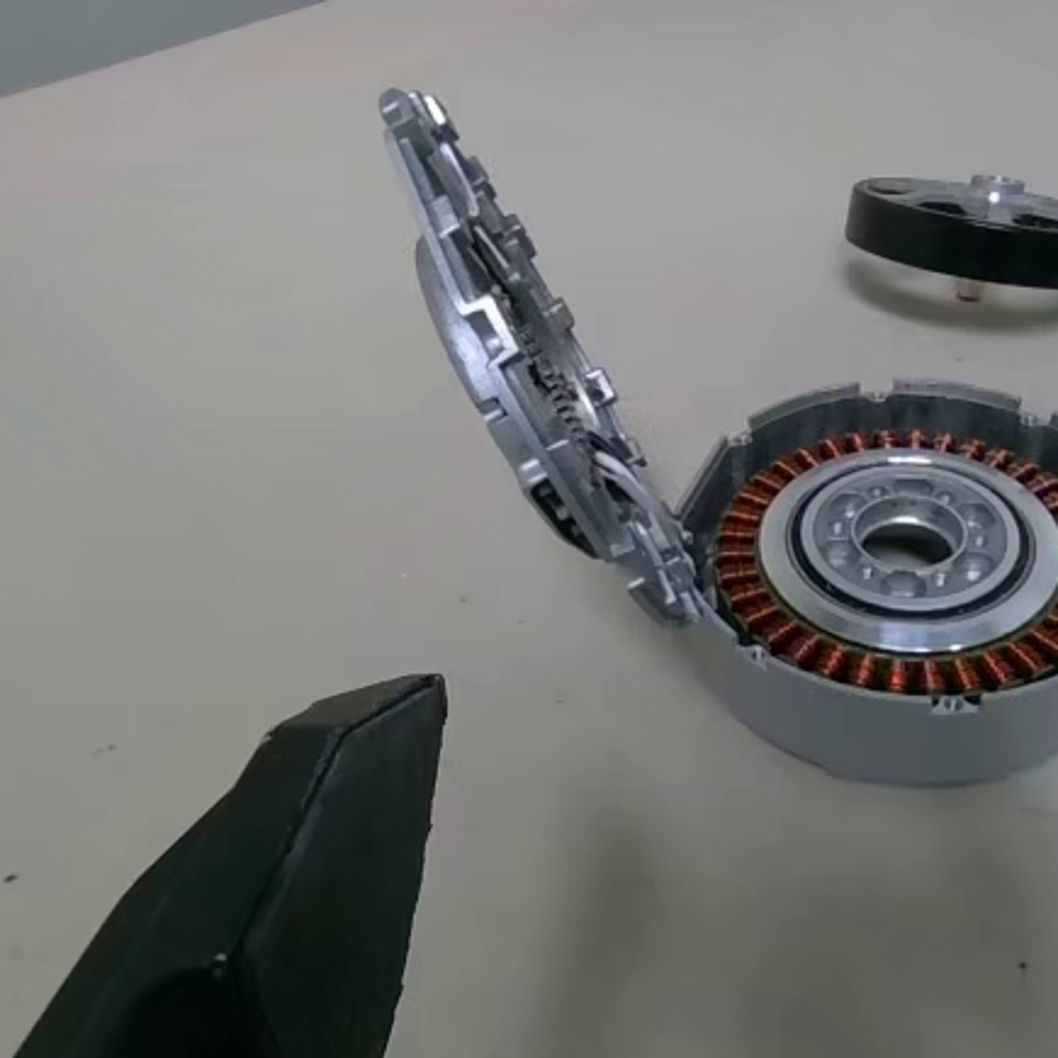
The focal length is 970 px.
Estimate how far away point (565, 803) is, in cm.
15.6
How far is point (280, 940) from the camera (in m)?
0.06
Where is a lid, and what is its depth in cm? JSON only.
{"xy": [565, 480], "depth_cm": 10.8}
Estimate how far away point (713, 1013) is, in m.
0.13
